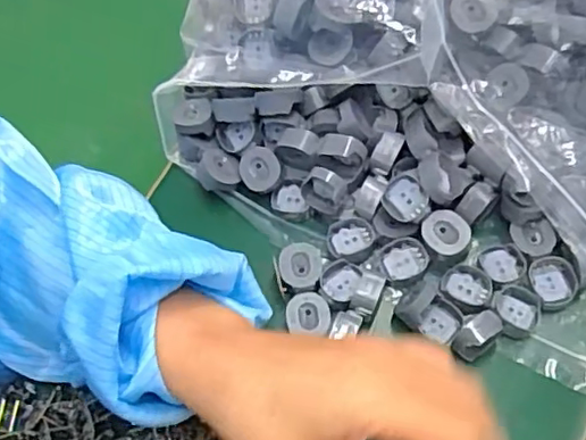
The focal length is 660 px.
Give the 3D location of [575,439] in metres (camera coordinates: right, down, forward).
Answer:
(0.149, 0.116, 0.341)

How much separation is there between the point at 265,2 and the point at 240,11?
0.058 ft

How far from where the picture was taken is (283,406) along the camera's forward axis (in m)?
0.273

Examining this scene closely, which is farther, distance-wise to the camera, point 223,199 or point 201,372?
point 223,199

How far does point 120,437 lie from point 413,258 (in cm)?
19.4

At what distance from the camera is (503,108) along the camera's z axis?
0.368 meters

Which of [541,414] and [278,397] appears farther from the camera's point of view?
[541,414]

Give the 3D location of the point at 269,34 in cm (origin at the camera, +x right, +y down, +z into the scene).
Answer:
(-1.4, -11.5, 42.0)

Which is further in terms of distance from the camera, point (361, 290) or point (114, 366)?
point (361, 290)

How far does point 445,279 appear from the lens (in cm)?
38.3

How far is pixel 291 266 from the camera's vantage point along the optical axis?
0.389 m

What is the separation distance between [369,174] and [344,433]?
7.17 inches

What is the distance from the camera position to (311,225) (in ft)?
1.371

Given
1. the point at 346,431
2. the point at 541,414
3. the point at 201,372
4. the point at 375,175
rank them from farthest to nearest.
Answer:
1. the point at 375,175
2. the point at 541,414
3. the point at 201,372
4. the point at 346,431

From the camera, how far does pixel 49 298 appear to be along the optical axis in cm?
34.3

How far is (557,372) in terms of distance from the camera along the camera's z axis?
36.1cm

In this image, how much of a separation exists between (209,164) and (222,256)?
0.320ft

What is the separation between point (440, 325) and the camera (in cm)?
37.3

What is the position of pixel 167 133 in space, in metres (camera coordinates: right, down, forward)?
(-0.080, -0.055, 0.430)

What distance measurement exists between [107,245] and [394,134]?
0.179m

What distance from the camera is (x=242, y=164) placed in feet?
1.369

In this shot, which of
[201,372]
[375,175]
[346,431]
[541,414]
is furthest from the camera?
[375,175]

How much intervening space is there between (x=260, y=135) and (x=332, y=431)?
0.214 metres
